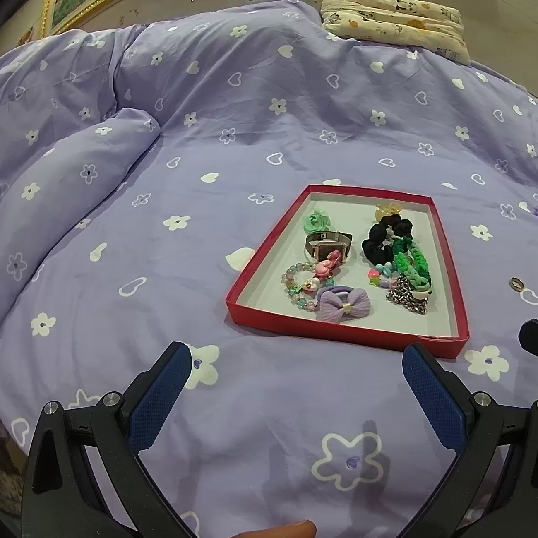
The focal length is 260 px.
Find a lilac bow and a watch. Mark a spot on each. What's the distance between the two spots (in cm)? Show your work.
Lilac bow: pixel (337, 301), depth ≈ 22.5 cm
Watch: pixel (321, 247), depth ≈ 28.7 cm
Offset across the image ≈ 5.4 cm
Depth offset = 28.7 − 22.5 = 6.2 cm
Straight-line distance = √(offset across the image² + depth offset²) = √(5.4² + 6.2²) = 8.2 cm
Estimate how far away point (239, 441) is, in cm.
14.5
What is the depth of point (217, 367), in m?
0.19
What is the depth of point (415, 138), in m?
0.53
